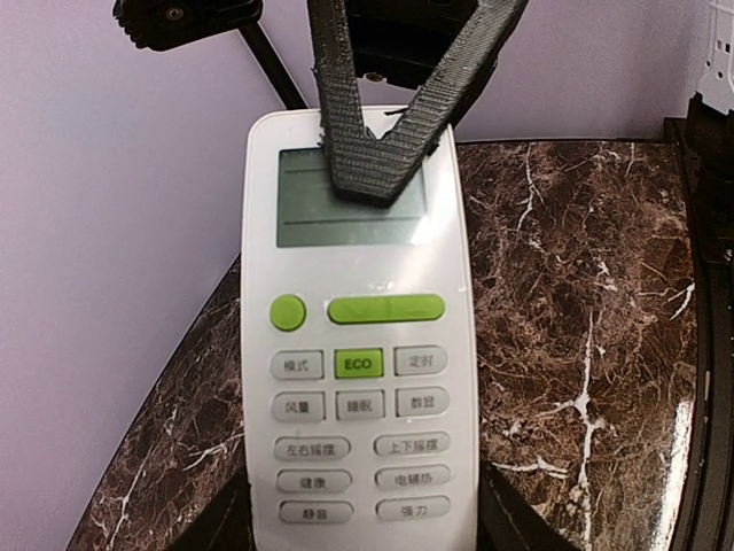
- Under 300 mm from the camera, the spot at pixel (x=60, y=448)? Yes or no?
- no
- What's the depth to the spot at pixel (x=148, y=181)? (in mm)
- Depth: 581 mm.
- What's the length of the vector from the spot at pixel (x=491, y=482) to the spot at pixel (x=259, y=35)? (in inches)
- The distance is about 33.7 in.
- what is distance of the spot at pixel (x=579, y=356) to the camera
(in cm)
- Somewhere near 33.5 cm.
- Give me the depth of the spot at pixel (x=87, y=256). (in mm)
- About 506 mm.
